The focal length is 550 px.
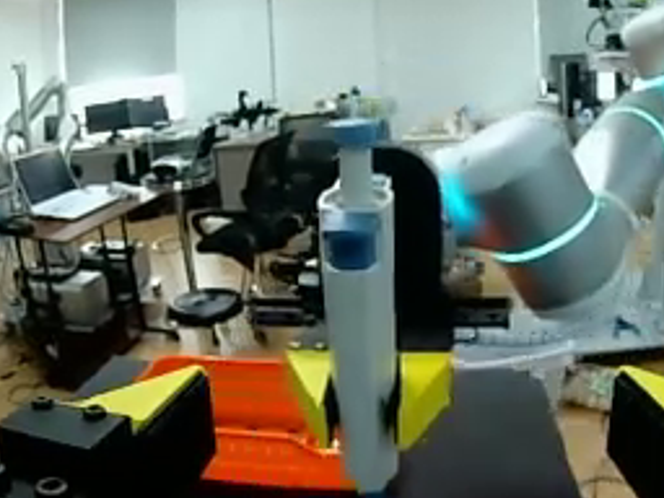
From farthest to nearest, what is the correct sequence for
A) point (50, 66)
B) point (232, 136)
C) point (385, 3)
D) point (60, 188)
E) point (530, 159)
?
point (50, 66)
point (385, 3)
point (232, 136)
point (60, 188)
point (530, 159)

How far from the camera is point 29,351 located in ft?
8.30

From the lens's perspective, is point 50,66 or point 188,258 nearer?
point 188,258

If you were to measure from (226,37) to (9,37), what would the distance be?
2615 millimetres

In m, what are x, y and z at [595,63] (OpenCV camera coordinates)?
(2.380, -1.658, 4.386)

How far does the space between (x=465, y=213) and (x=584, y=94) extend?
490.8 cm

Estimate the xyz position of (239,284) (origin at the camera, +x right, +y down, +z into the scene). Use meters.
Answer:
(-0.555, 0.217, 3.292)

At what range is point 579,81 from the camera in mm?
4544

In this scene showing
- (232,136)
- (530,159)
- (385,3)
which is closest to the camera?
(530,159)

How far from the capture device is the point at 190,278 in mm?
2863

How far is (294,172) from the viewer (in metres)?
3.35

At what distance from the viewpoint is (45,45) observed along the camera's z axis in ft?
18.44

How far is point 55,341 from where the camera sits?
2368mm

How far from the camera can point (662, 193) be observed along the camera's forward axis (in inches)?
81.15

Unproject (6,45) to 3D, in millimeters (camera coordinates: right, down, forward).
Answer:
(-3701, -2067, 5036)

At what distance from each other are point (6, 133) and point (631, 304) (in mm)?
3225

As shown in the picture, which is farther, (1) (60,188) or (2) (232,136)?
(2) (232,136)

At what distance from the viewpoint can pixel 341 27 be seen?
195.66 inches

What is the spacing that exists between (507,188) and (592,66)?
489.4cm

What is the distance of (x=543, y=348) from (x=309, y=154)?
2038 millimetres

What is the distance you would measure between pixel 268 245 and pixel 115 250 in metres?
0.96

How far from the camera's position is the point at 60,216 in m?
2.03

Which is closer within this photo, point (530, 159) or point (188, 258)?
point (530, 159)
